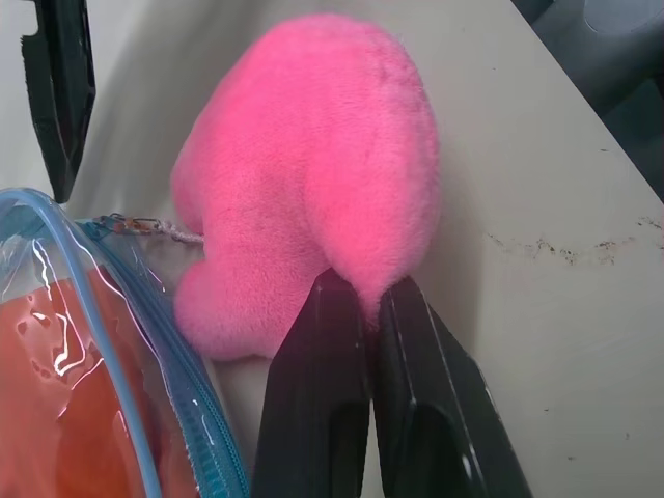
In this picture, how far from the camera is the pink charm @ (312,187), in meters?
Close to 0.091 m.
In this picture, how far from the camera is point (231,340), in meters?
Close to 0.117 m.
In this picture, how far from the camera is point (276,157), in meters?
Close to 0.099 m.
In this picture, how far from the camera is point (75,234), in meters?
Close to 0.135 m.
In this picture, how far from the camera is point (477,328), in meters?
Close to 0.125 m.
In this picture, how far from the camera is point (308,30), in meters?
Close to 0.098 m.
